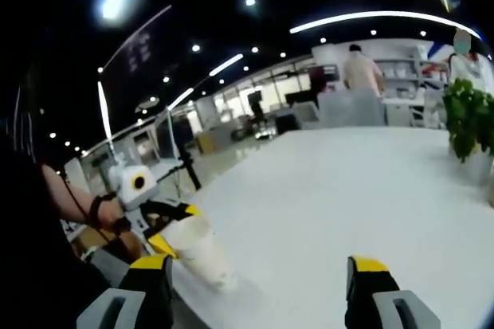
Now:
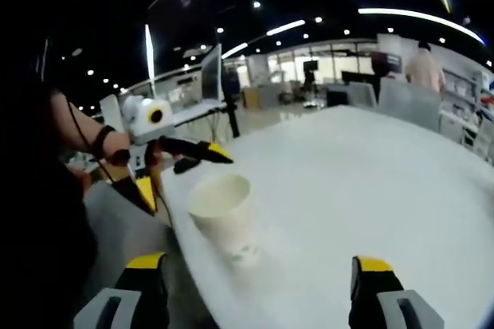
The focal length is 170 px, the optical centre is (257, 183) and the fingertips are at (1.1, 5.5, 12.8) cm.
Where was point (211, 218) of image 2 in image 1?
[190, 249]
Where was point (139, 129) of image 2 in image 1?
[127, 196]
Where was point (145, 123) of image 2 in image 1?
[131, 191]
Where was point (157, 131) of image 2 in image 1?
[142, 196]
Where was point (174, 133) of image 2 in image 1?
[157, 196]
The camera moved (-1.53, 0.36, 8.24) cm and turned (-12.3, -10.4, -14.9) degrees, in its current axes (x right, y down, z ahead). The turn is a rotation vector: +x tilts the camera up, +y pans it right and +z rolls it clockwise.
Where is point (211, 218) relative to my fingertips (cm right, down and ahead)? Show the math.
Match in image 1: (190, 249)
Lens distortion: too large to triangulate
Depth by eye ≈ 15.3 cm
Right of the camera ≈ -4.4 cm
Down from the camera ≈ 3.3 cm
From the fingertips = (right, down, depth) - fingertips = (-4.4, 3.3, 15.3) - (1.1, 5.5, 12.8) = (-5.5, -2.2, 2.5) cm
Would the fingertips close on that exact spot? no
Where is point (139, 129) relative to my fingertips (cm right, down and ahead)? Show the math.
Match in image 1: (127, 196)
Lens distortion: too large to triangulate
Depth by eye ≈ 20.3 cm
Right of the camera ≈ -18.1 cm
Down from the camera ≈ -8.3 cm
From the fingertips = (right, down, depth) - fingertips = (-18.1, -8.3, 20.3) - (1.1, 5.5, 12.8) = (-19.2, -13.8, 7.5) cm
Would the fingertips close on that exact spot? no
